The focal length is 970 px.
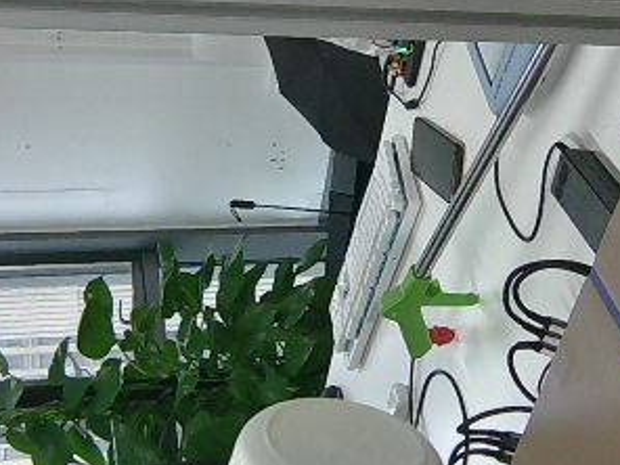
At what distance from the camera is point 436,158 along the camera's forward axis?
1.20m

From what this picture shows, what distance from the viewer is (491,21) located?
0.52m

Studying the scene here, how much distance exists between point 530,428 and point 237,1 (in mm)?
494

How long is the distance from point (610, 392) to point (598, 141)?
0.24 m

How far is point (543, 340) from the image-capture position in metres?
0.87

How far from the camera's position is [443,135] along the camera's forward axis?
1183 mm

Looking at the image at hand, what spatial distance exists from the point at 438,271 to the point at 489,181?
20.7 centimetres

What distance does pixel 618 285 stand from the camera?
0.68 metres

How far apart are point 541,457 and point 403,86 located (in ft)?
2.13

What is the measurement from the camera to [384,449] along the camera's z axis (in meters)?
0.25

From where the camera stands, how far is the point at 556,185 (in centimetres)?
85.7

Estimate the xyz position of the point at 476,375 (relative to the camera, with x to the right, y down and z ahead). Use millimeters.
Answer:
(192, 165, 1126)

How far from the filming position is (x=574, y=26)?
1.747 ft

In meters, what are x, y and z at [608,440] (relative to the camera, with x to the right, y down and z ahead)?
(0.215, 0.150, 0.703)

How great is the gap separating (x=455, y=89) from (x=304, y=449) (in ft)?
3.12

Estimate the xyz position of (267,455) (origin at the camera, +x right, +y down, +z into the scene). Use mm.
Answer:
(-10, 55, 245)

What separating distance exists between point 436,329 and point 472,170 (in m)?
0.32

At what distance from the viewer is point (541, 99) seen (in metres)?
0.94
